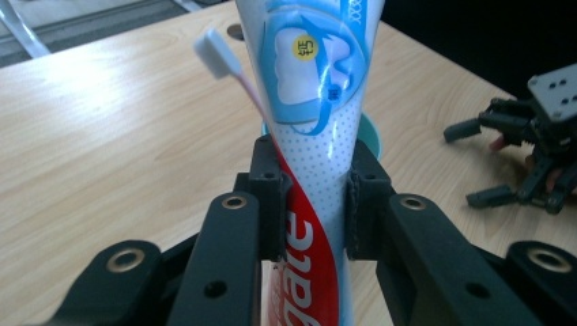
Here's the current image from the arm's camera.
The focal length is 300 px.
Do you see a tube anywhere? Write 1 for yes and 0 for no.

1

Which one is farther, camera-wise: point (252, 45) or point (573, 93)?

Point (573, 93) sits farther back.

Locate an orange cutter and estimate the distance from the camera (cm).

This image doesn't seem to have an orange cutter in it.

